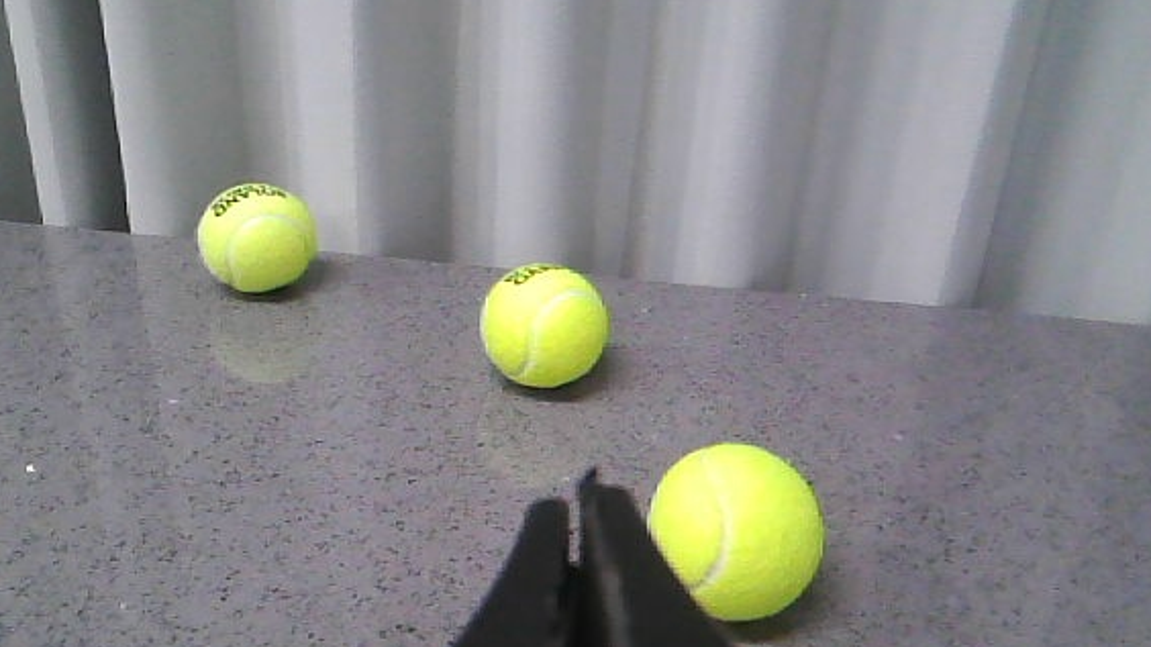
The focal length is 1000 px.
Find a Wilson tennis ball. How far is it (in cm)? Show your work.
Pixel: (735, 519)
Endpoints: (688, 453), (793, 600)
Span in the image = √((793 - 688)² + (600 - 453)²) = 181 px
Actual span ≈ 6.6 cm
Depth = focal length × actual span / span in the image = 1000 × 6.6 / 181 = 36.5 cm
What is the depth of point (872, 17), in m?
0.638
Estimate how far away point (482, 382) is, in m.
0.552
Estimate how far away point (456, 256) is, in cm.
73.0
